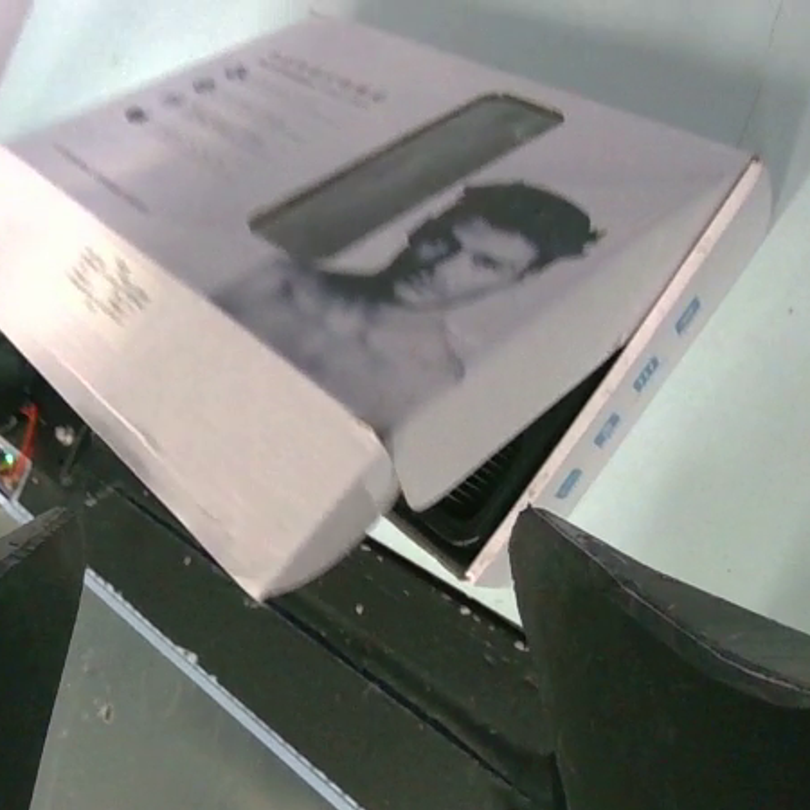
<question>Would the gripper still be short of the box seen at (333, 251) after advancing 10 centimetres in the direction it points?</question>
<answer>yep</answer>
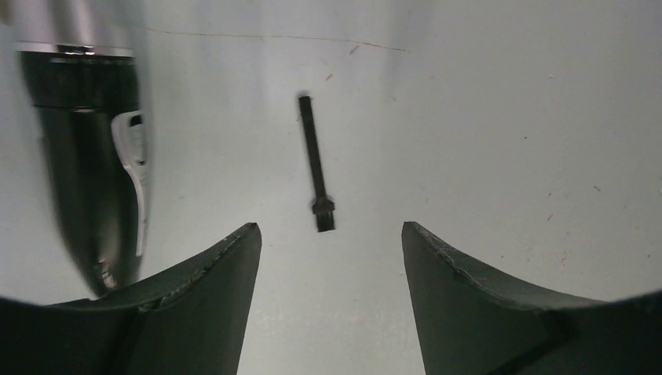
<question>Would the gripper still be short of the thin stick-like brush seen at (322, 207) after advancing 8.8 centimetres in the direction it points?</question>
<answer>nope</answer>
